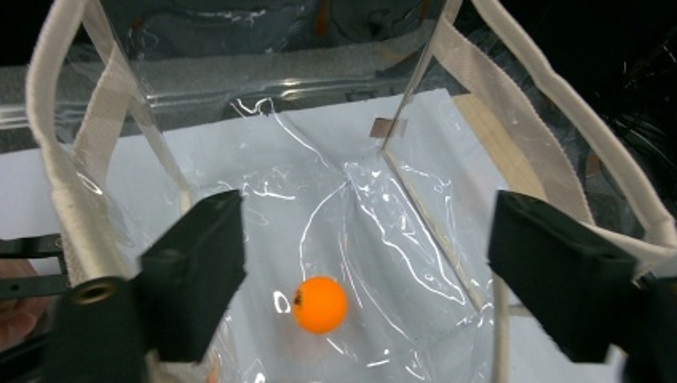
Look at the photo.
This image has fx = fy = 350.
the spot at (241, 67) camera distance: 278 millimetres
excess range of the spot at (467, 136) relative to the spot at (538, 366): 133 millimetres
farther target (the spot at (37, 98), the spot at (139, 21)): the spot at (139, 21)
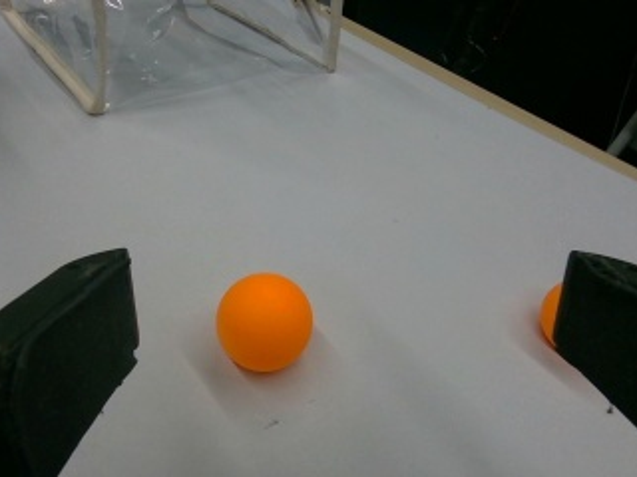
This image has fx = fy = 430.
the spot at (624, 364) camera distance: 76 millimetres
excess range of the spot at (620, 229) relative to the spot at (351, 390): 136 millimetres
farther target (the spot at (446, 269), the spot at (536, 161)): the spot at (536, 161)
